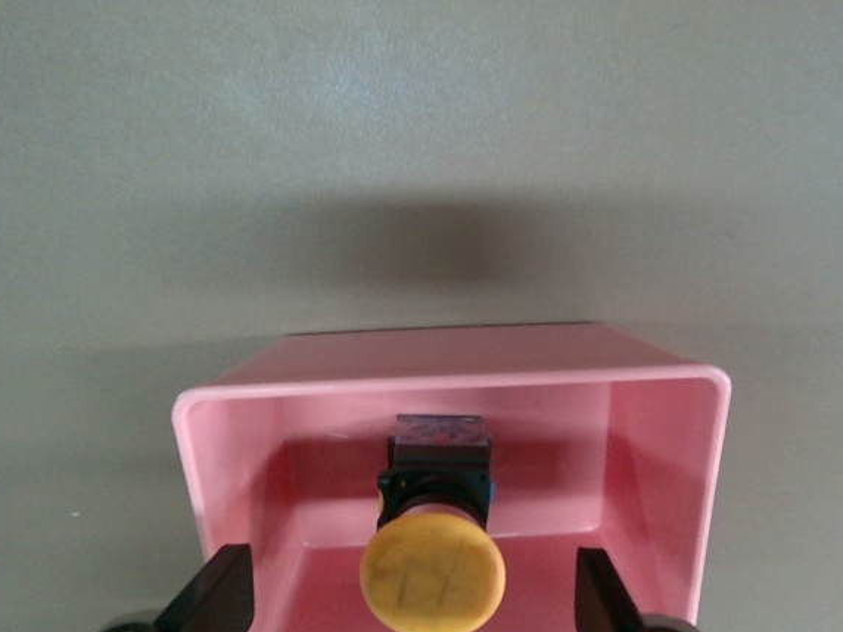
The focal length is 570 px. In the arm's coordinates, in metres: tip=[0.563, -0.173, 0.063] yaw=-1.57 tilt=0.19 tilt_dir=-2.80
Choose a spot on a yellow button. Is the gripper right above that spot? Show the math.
Yellow button: at (432, 579)
Going straight down, the gripper lands at: (420, 563)
Offset right in the image ≈ 0.004 m
Offset up in the image ≈ 0.007 m (measured in the arm's xy plane; from this camera angle, the point appears below the landing spot)
Image right, in the arm's axes = (cos(yaw), sin(yaw)) = (cos(-1.57), sin(-1.57)) = (0.001, -1.000)
Image up, in the arm's axes = (-sin(yaw), cos(yaw)) = (1.000, 0.001)
Move = offset right × image right + offset up × image up = 0.004 × (0.001, -1.000) + 0.007 × (1.000, 0.001) = (0.007, -0.004) m
Target = tip + move = (0.563, -0.173) + (0.007, -0.004) = (0.570, -0.177) m
Distance to move = √(0.007² + (-0.004)²) = 0.008 m
Lined up (within 0.02 m)? 0.008 < 0.02, so yes
